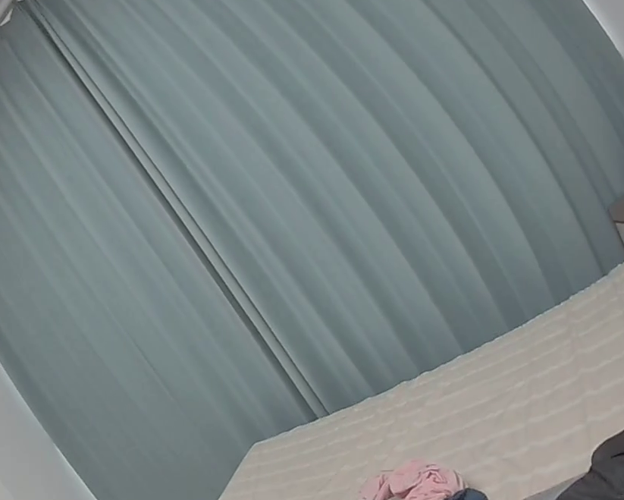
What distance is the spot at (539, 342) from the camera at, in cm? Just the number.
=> 101.8
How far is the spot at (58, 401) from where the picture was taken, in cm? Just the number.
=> 179.5
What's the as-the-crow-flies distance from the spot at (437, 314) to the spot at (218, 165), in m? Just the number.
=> 1.003
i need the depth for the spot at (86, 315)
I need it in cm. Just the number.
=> 170.0
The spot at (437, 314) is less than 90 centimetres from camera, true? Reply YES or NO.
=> NO.
